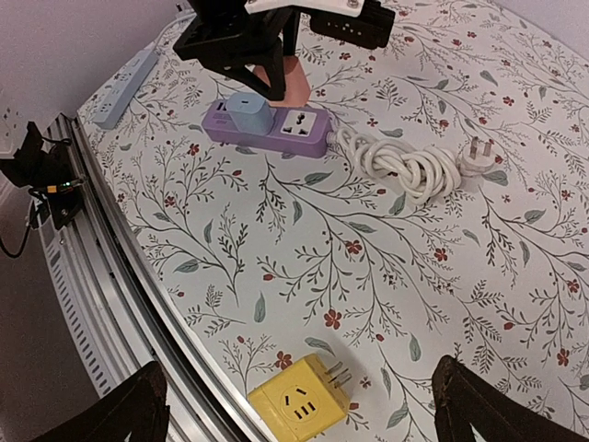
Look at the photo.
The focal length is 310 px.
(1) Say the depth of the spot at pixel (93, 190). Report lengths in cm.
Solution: Somewhere near 42.4 centimetres.
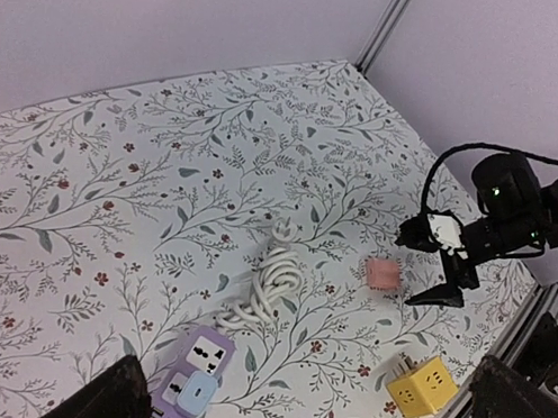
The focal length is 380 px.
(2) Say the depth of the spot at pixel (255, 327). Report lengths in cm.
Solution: Somewhere near 46.0 centimetres.
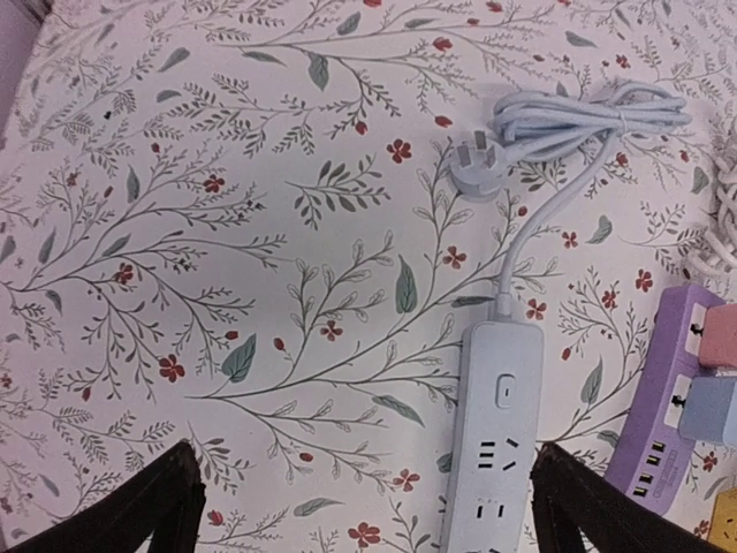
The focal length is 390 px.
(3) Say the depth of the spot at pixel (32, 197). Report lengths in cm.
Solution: Somewhere near 25.6 centimetres.
